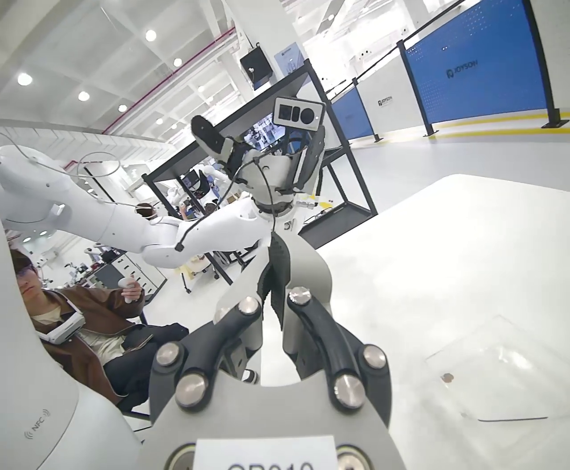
**Question:** Distance from camera: which is greater, point (129,147) or point (56,87)?
**Answer:** That's point (129,147).

**Question:** How distant is point (129,147) from point (122,435)?
**Answer:** Approximately 5.02 m.

**Question:** Find the distance between point (498,245) and the camera.
**Answer:** Its depth is about 0.31 m.

**Question:** Where along the depth axis is point (481,91), counting from the camera?
**Answer:** I'd say 1.59 m.

**Question:** In this picture, how far from the camera is point (276,167)?
**Answer:** Approximately 0.26 m.

